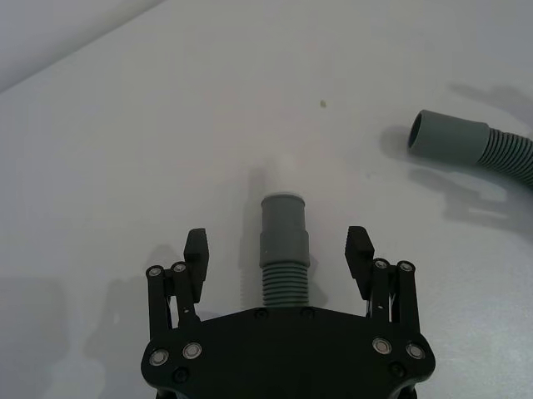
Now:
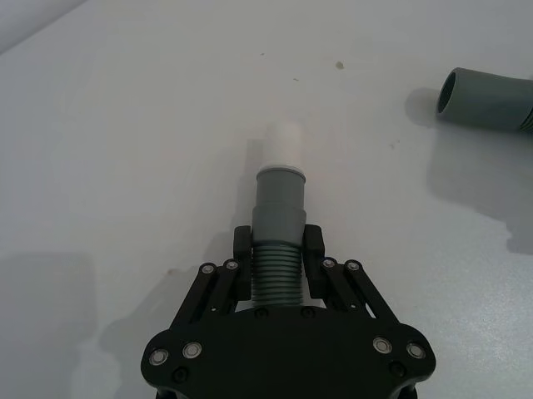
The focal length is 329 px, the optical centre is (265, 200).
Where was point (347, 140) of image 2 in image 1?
[327, 170]
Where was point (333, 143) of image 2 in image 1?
[314, 172]
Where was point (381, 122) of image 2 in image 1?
[357, 155]
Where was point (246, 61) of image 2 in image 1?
[239, 95]
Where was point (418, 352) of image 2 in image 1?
on the gripper
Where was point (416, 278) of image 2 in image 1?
hidden
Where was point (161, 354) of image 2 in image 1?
on the gripper
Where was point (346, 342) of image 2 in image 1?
on the gripper
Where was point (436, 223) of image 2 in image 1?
[404, 247]
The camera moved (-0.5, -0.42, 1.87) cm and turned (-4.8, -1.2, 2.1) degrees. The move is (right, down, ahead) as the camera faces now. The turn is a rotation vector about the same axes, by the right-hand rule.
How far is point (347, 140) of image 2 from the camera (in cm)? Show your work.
Match in image 1: (327, 170)
Lens distortion: small
With the camera's turn undone = (327, 170) rotated by (4.8, 1.2, -2.1) degrees = (333, 139)
Shift in x = 333 - 347 = -14 px
Pixels from centre = 333 - 265 = 68 px
Depth = (focal length * move right - pixels from centre * move ahead) / shift = (329 * (-0.5) - 68 * 1.87) / (-14) = (-164.5 - 127.16) / (-14) = -291.66 / (-14) = 20.8 cm
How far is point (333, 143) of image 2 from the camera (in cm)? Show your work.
Match in image 1: (314, 172)
Lens distortion: small
With the camera's turn undone = (314, 172) rotated by (4.8, 1.2, -2.1) degrees = (320, 142)
Shift in x = 320 - 333 = -13 px
Pixels from centre = 320 - 265 = 55 px
Depth = (focal length * move right - pixels from centre * move ahead) / shift = (329 * (-0.5) - 55 * 1.87) / (-13) = (-164.5 - 102.85) / (-13) = -267.35 / (-13) = 20.6 cm
